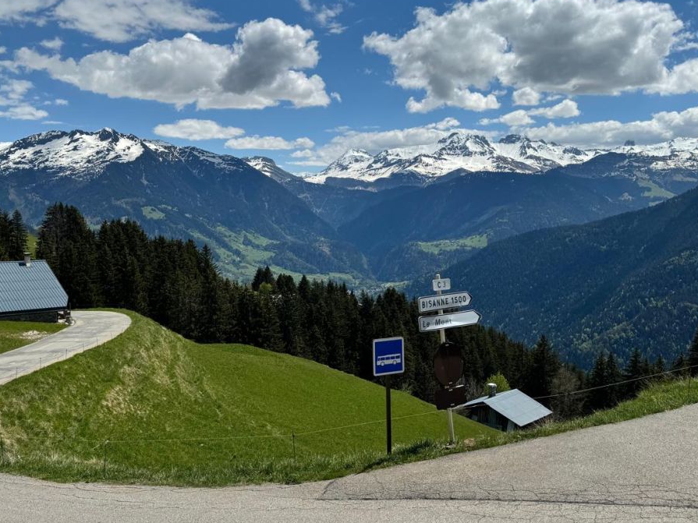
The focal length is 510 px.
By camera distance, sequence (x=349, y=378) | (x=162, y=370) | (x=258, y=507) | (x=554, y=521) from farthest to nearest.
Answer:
(x=349, y=378)
(x=162, y=370)
(x=258, y=507)
(x=554, y=521)

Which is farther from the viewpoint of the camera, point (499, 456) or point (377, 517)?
point (499, 456)

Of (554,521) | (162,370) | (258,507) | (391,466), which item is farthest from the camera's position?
(162,370)

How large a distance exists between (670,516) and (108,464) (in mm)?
22598

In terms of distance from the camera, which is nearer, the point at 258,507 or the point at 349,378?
the point at 258,507

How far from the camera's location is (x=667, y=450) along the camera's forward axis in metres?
13.9

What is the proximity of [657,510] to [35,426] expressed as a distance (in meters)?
28.7

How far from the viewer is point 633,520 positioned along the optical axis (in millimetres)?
10438

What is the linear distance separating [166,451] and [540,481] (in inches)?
988

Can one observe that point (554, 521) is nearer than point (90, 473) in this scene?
Yes

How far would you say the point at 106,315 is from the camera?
6467cm

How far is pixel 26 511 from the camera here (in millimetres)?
13560

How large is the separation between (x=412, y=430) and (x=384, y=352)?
1552 inches

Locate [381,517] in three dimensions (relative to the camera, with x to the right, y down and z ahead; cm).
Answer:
(73, 572, 1186)

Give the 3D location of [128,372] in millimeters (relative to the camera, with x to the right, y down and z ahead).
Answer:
(-17058, 8570, 39764)

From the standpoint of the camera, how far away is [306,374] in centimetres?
6341

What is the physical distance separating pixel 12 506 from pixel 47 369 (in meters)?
22.3

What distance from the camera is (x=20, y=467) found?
17.8 m

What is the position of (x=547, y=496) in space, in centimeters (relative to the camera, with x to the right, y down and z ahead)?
(448, 528, 1194)

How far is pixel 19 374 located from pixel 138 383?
876 cm

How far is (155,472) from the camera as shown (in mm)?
17444

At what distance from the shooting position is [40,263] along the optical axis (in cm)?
6507

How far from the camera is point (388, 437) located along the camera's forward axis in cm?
1787
